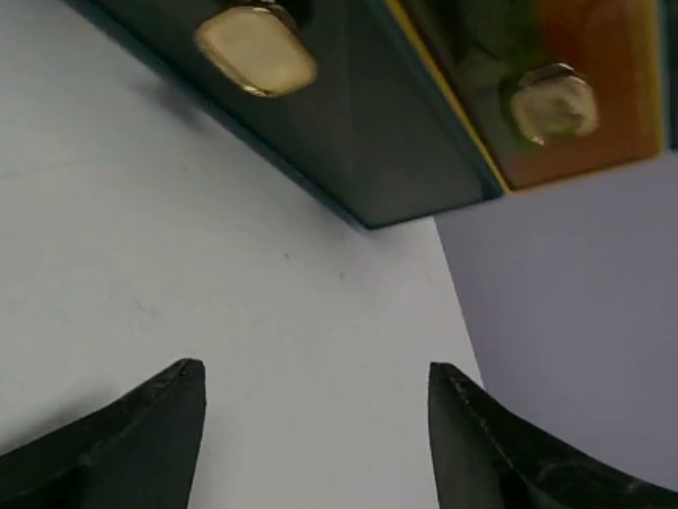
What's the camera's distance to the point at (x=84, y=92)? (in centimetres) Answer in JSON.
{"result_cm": 18.8}
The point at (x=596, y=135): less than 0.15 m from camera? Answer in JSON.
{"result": false}
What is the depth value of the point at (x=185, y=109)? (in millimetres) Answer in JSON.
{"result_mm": 233}
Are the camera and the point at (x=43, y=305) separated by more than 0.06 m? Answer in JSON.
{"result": true}
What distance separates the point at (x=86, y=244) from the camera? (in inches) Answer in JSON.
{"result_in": 6.9}
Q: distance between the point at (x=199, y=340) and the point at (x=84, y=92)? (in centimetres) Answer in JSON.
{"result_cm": 8.5}
